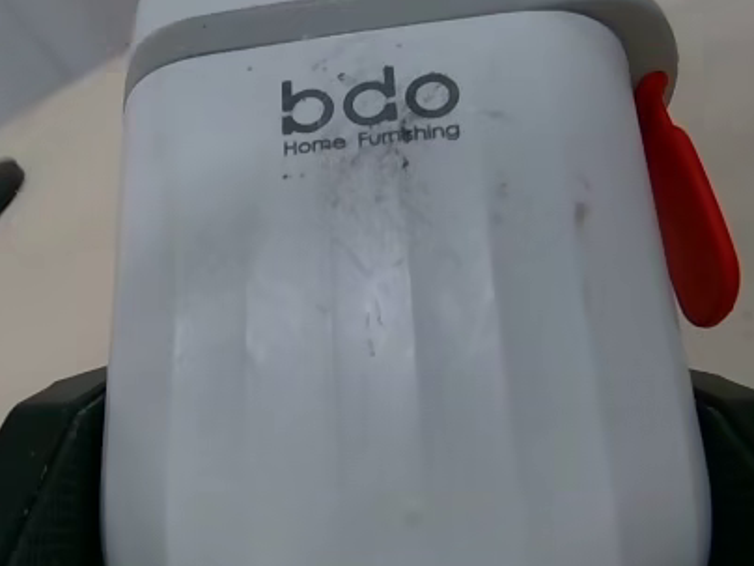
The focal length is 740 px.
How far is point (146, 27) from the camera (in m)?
0.092
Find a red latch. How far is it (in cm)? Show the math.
Pixel: (689, 212)
Edges: (649, 75), (720, 323)
Size in the image = sqrt((720 - 649)^2 + (323 - 75)^2) = 258 px
Actual size: about 3.2 cm
Depth = focal length * actual size / size in the image = 740 * 3.2 / 258 = 9.2 cm
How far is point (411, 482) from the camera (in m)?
0.065
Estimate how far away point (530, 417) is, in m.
0.066
